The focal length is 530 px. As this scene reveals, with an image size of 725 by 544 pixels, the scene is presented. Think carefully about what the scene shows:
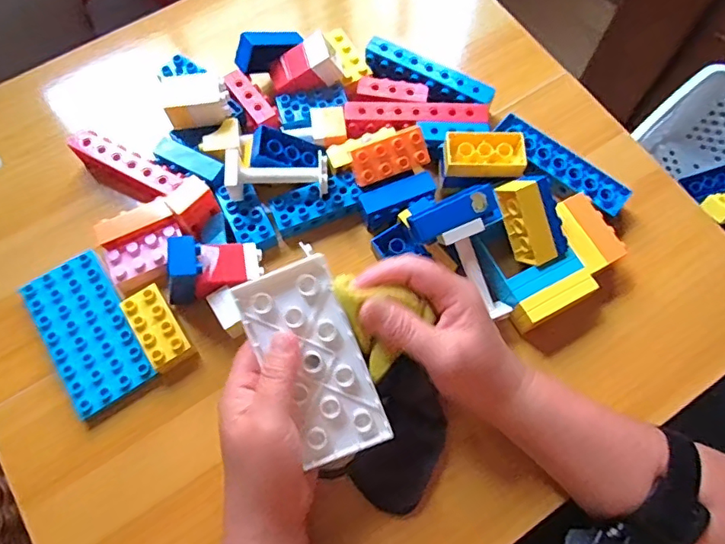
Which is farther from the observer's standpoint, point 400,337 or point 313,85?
point 313,85

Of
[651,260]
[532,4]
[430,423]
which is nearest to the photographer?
[430,423]

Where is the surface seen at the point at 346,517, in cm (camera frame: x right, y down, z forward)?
(-1.3, 19.5, 42.4)

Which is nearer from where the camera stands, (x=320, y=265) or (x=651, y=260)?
(x=320, y=265)

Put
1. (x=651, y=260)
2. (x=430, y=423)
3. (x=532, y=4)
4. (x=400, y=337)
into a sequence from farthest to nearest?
1. (x=532, y=4)
2. (x=651, y=260)
3. (x=430, y=423)
4. (x=400, y=337)

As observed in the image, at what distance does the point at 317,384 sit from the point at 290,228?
0.15 metres

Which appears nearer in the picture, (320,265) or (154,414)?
(320,265)

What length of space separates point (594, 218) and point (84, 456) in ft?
1.46

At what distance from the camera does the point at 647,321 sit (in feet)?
1.47

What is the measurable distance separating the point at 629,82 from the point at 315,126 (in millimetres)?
641

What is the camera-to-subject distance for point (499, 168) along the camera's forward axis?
43.8 centimetres

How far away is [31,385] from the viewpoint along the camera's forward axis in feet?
1.37

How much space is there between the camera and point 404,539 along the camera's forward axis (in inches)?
16.52

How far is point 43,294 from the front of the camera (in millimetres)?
438

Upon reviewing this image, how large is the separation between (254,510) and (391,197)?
25.8 cm

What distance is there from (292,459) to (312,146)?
0.873ft

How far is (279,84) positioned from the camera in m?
0.49

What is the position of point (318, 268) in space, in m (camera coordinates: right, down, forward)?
(-0.028, -0.002, 0.346)

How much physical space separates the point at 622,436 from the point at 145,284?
1.222ft

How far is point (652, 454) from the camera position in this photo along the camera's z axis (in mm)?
348

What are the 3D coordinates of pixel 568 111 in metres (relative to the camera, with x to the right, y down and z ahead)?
(0.208, -0.162, 0.537)

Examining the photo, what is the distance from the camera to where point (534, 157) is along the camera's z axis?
1.562ft

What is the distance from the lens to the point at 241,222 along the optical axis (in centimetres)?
44.9
